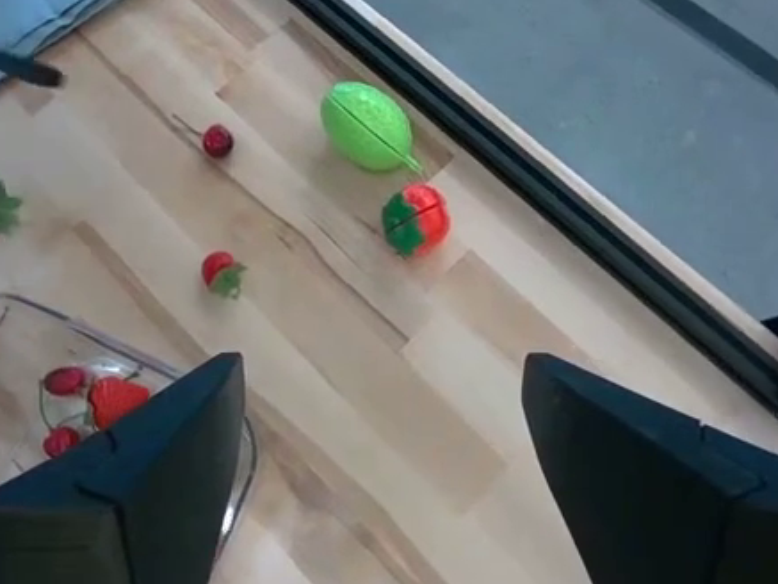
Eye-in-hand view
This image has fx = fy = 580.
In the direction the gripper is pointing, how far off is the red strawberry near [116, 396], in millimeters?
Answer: 201 millimeters
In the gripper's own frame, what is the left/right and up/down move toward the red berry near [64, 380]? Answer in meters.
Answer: left 0.185 meters / down 0.130 meters
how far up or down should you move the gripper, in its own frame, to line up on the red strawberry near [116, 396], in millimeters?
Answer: down 130 millimeters
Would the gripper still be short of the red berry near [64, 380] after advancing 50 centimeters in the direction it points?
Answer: no
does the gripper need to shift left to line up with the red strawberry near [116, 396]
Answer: yes
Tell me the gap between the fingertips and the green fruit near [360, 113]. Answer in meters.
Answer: 0.298 meters
